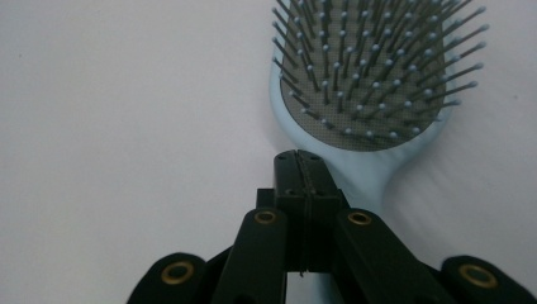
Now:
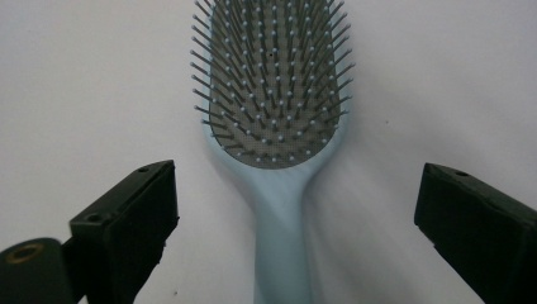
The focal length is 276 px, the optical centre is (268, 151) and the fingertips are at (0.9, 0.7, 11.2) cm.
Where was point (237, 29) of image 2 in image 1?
out of view
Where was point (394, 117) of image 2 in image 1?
[524, 92]
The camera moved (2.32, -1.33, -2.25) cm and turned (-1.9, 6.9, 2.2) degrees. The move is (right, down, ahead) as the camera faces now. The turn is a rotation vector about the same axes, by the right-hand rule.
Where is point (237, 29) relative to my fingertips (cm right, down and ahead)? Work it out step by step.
Match in image 1: out of view, so can't triangulate
Estimated depth: about 12.4 cm
Right of the camera = (x - centre x) * depth / focal length = (237 - 268) * 12.4 / 276 = -1.4 cm
Down from the camera = (y - centre y) * depth / focal length = (29 - 151) * 12.4 / 276 = -5.5 cm
From the fingertips = (right, down, depth) - fingertips = (-1.4, -5.5, 12.4) - (0.9, 0.7, 11.2) = (-2.3, -6.2, 1.2) cm
Is that point where the fingertips would close? no
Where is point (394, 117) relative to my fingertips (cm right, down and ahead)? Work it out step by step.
Match in image 1: (524, 92)
Lens distortion: small
Without the rotation = (524, 92) rotated by (1.9, -6.9, -2.2) degrees = (467, 80)
Parallax in x = 467 - 394 = 73 px
Pixels from centre = 467 - 268 = 199 px
Depth = (focal length * move right - pixels from centre * move ahead) / parallax = (276 * 2.32 - 199 * (-2.25)) / 73 = (640.32 - (-447.75)) / 73 = 1088.07 / 73 = 14.9 cm
Right of the camera = (x - centre x) * depth / focal length = (394 - 268) * 14.9 / 276 = 6.8 cm
Down from the camera = (y - centre y) * depth / focal length = (117 - 151) * 14.9 / 276 = -1.8 cm
From the fingertips = (right, down, depth) - fingertips = (6.8, -1.8, 14.9) - (0.9, 0.7, 11.2) = (5.9, -2.5, 3.7) cm
Is that point where the fingertips would close? no
